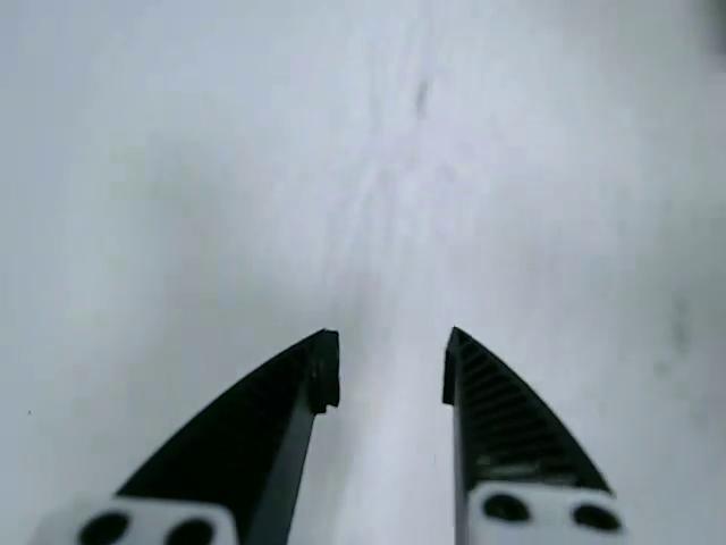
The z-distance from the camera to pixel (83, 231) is 22.5 centimeters.
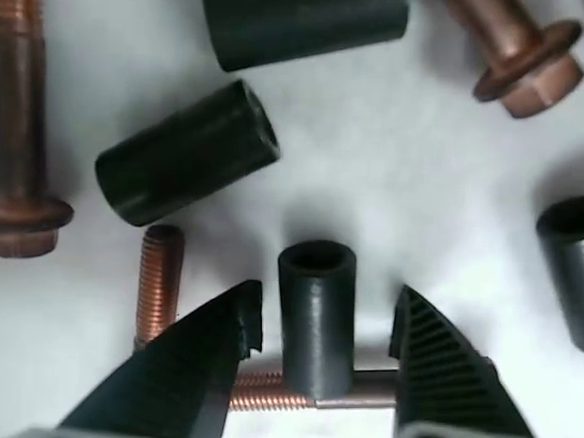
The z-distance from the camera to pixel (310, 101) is 10.4 centimeters.
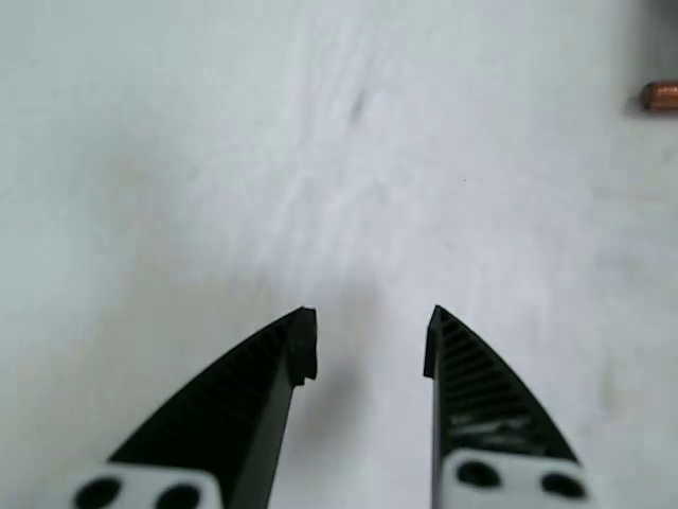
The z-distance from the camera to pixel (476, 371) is 10.3 centimeters.
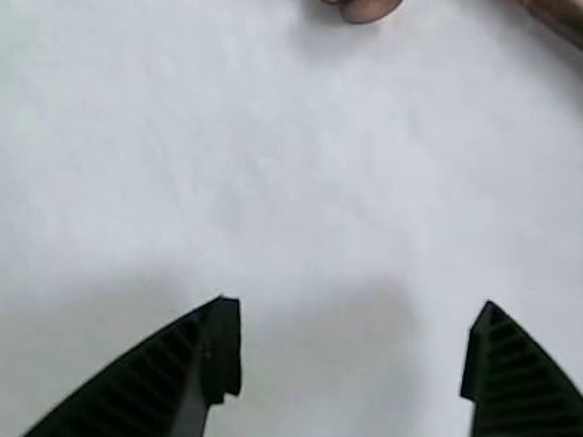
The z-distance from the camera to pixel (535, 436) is 9.2 centimeters.
